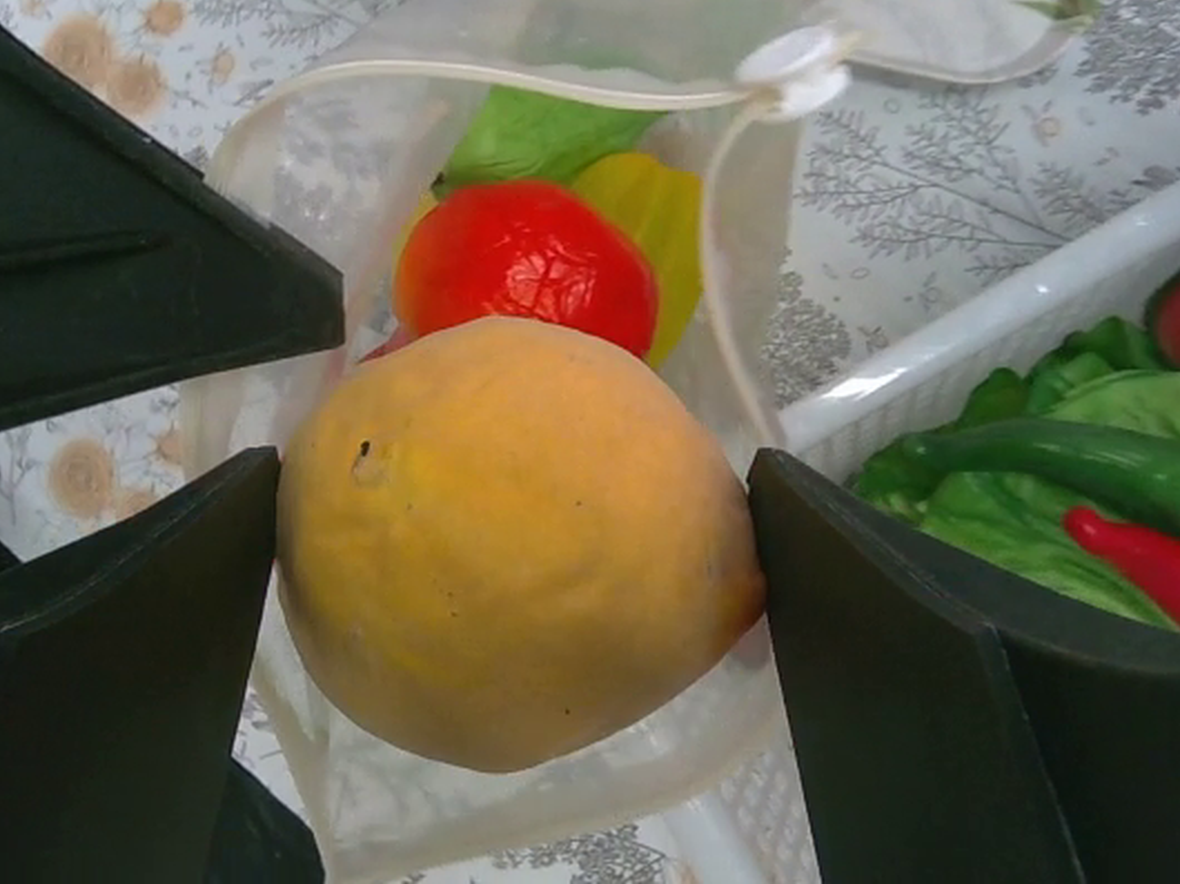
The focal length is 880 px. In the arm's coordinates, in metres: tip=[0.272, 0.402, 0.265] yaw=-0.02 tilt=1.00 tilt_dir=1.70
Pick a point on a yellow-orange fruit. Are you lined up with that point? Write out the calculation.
Yellow-orange fruit: pixel (506, 531)
Spot straight below the gripper: (518, 471)
Offset right in the image ≈ 0.007 m
Offset up in the image ≈ -0.007 m
Image right, in the arm's axes = (cos(yaw), sin(yaw)) = (cos(-0.02), sin(-0.02)) = (1.000, -0.020)
Image up, in the arm's axes = (-sin(yaw), cos(yaw)) = (0.020, 1.000)
Move = offset right * image right + offset up * image up = 0.007 * (1.000, -0.020) + (-0.007) * (0.020, 1.000) = (0.007, -0.007) m
New position = tip + move = (0.272, 0.402) + (0.007, -0.007) = (0.279, 0.395) m
Length of the move = sqrt(0.007^2 + (-0.007)^2) = 0.010 m
Lined up (within 0.02 m)? 0.010 < 0.02, so yes
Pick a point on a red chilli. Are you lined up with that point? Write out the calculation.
Red chilli: pixel (1152, 573)
Spot straight below the gripper: (518, 471)
Offset right in the image ≈ 0.145 m
Offset up in the image ≈ -0.028 m
Image right, in the arm's axes = (cos(yaw), sin(yaw)) = (cos(-0.02), sin(-0.02)) = (1.000, -0.020)
Image up, in the arm's axes = (-sin(yaw), cos(yaw)) = (0.020, 1.000)
Move = offset right * image right + offset up * image up = 0.145 * (1.000, -0.020) + (-0.028) * (0.020, 1.000) = (0.144, -0.031) m
New position = tip + move = (0.272, 0.402) + (0.144, -0.031) = (0.416, 0.371) m
Length of the move = sqrt(0.144^2 + (-0.031)^2) = 0.147 m
Lined up (within 0.02 m)? 0.147 >= 0.02, so no
